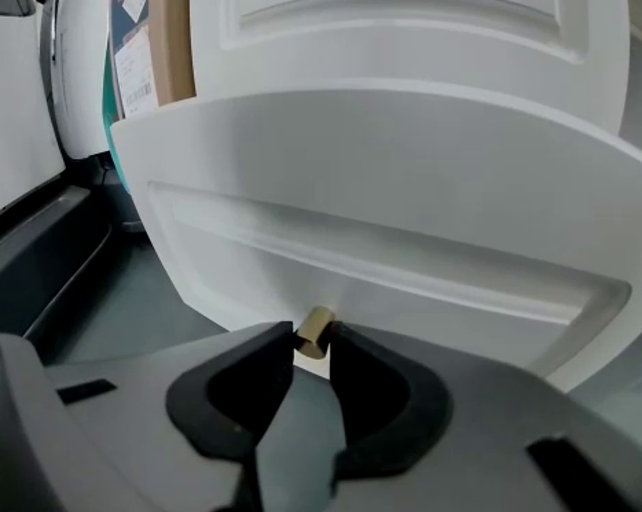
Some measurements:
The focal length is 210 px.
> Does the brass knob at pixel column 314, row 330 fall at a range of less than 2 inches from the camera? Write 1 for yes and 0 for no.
0
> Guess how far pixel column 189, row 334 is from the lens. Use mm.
299 millimetres
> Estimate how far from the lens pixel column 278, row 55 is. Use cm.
11.5 centimetres
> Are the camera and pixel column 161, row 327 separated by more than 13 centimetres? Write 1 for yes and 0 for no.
1
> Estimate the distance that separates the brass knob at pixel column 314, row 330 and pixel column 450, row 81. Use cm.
17.2 centimetres
